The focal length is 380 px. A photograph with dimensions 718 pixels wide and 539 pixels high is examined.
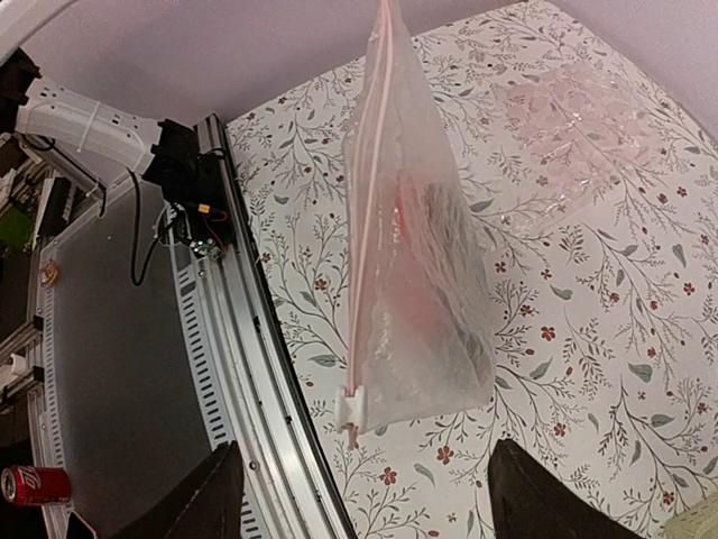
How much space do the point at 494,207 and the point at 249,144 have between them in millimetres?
408

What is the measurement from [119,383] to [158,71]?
1.756 ft

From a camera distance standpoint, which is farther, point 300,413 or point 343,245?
point 343,245

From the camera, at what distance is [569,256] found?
0.40 metres

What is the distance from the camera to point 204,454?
413 mm

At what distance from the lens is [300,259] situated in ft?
1.60

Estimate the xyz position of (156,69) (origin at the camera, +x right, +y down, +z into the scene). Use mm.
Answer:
(-366, -356, 556)

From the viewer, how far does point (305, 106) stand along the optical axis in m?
0.61

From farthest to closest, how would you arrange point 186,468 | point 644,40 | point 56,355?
point 56,355, point 644,40, point 186,468

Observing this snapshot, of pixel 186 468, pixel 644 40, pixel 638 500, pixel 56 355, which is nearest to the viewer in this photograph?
pixel 638 500

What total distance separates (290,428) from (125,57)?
65.3 centimetres

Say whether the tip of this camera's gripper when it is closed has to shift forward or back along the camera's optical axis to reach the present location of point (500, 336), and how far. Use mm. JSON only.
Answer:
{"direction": "forward", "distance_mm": 296}

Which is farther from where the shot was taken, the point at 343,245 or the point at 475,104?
the point at 475,104

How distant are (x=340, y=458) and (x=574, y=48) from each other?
2.403ft

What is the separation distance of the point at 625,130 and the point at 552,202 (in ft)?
0.63

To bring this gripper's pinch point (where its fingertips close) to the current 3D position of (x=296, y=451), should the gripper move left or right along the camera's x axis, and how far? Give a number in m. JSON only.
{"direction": "left", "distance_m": 0.073}

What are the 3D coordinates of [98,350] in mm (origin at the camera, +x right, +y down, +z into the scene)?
(-433, 137, 520)

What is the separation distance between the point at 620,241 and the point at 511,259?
147 millimetres

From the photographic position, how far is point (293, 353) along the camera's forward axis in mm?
440

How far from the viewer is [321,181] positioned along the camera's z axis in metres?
0.53

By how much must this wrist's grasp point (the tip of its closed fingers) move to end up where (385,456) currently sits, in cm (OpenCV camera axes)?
(2.5, 14.6, 27.5)

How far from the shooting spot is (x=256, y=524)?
36.4 centimetres

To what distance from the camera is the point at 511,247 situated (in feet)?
1.39

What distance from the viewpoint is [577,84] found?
0.50m

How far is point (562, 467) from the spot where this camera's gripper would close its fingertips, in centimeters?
33.8

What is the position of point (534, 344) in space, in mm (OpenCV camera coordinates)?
(186, 82, 376)

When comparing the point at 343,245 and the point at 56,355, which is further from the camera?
the point at 56,355
